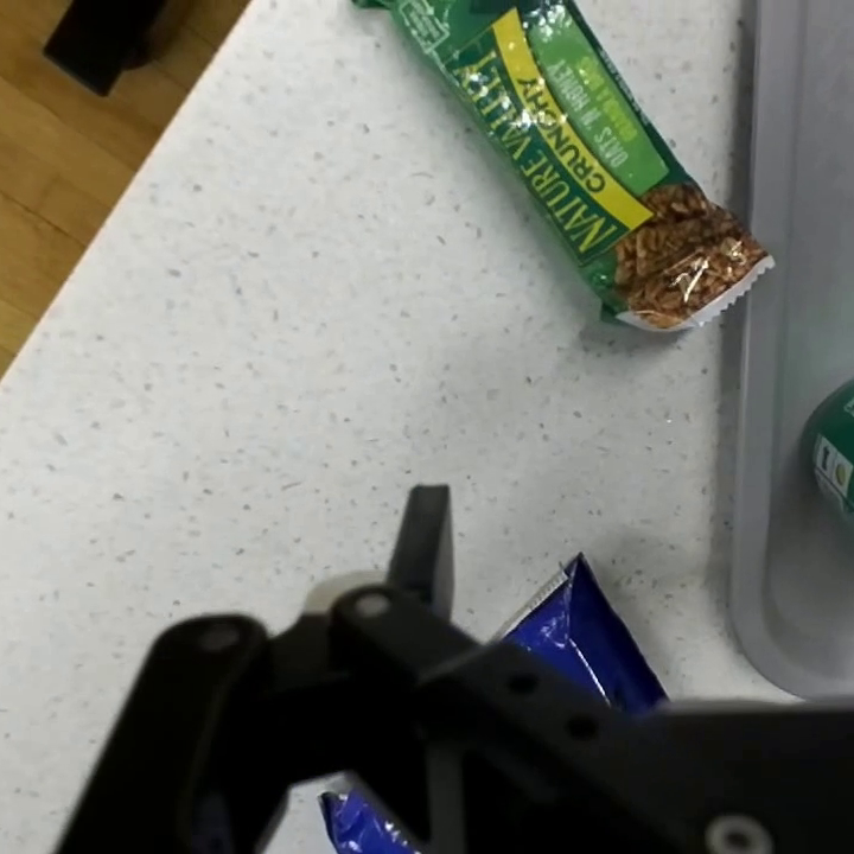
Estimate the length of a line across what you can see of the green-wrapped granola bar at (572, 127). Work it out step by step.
True span ~ 3.7 cm
Edge pixels: (517, 173), (624, 86)
Span in the image = sqrt((624 - 517)**2 + (173 - 86)**2) = 138 px
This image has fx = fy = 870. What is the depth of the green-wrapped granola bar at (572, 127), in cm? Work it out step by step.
Distance = focal length * true span / span in the image = 870 * 3.7 / 138 = 23.3 cm
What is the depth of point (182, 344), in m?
0.268
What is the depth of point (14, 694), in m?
0.308
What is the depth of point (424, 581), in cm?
12.4
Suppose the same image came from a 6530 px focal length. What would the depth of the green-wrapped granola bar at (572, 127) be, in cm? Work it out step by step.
Distance = focal length * true span / span in the image = 6530 * 3.7 / 138 = 175.1 cm
